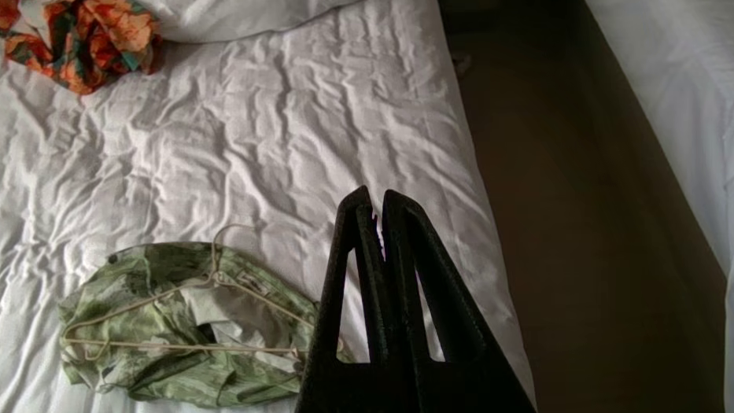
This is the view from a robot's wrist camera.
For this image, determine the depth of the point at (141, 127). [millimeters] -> 1000mm
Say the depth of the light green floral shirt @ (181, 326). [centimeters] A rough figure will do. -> 72cm
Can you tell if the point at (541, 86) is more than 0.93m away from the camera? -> Yep
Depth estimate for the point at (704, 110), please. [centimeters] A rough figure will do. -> 114cm
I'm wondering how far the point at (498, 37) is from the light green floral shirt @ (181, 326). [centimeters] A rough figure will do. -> 181cm
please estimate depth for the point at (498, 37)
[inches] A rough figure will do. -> 82in
